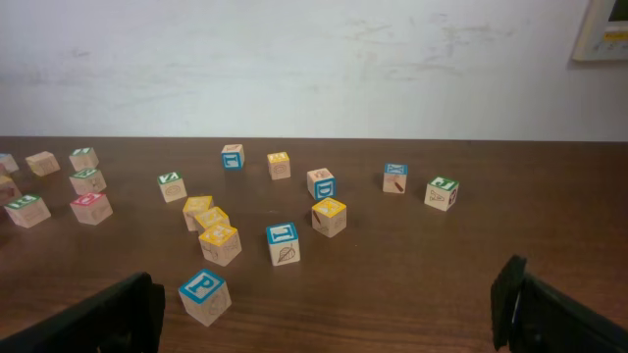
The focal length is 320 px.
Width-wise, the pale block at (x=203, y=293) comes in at 0.041 meters.
